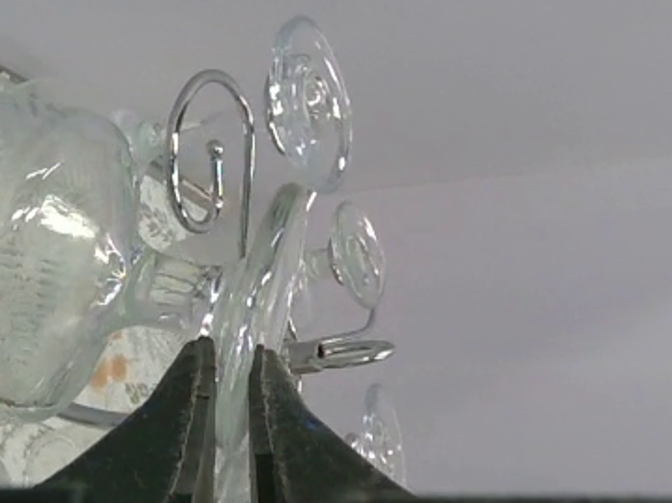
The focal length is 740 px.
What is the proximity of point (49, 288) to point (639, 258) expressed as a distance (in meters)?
0.826

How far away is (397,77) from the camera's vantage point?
702 mm

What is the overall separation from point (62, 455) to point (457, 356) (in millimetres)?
473

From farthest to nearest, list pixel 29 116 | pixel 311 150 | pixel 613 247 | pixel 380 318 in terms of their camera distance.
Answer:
1. pixel 380 318
2. pixel 613 247
3. pixel 311 150
4. pixel 29 116

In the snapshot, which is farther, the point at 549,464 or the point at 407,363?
the point at 407,363

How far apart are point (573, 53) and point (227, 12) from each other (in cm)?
30.6

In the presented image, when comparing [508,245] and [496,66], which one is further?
[508,245]

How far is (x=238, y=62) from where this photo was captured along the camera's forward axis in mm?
664

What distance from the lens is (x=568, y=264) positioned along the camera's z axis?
884mm

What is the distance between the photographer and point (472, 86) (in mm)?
725

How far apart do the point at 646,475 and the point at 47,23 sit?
71.8 centimetres

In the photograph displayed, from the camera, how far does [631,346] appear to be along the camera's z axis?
83.0 centimetres

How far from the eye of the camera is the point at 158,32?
605 millimetres

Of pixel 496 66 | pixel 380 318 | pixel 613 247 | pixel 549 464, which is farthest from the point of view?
pixel 380 318

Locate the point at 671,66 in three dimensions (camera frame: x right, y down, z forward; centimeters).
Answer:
(29.5, -16.4, 69.7)

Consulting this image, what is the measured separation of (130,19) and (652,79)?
1.571 ft

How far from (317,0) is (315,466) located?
1.776 feet

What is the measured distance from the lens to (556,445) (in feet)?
2.697

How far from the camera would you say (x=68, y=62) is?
2.113 feet

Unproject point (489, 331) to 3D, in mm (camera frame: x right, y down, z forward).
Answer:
(177, 95, 889)

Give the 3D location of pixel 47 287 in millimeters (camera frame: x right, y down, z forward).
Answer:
(-52, 6, 128)

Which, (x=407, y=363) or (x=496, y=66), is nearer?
(x=496, y=66)

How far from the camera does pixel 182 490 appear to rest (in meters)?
0.074
